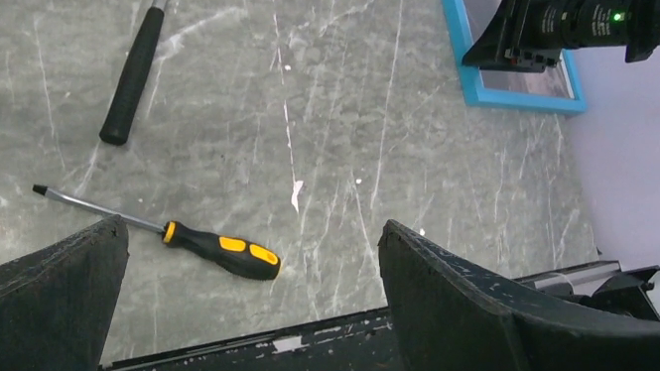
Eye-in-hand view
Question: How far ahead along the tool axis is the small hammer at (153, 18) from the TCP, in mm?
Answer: About 251 millimetres.

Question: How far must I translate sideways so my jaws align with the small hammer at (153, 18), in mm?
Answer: 97 millimetres left or so.

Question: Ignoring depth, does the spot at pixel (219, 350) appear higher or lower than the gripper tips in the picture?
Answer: In the picture, the spot at pixel (219, 350) appears lower than the gripper tips.

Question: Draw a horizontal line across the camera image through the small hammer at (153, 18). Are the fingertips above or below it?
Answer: In the camera image, the fingertips are below the small hammer at (153, 18).

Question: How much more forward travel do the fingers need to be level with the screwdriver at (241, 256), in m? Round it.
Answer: I'd say 0.09 metres.

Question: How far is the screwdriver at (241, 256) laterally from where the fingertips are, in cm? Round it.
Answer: Best guess: 2 centimetres left.

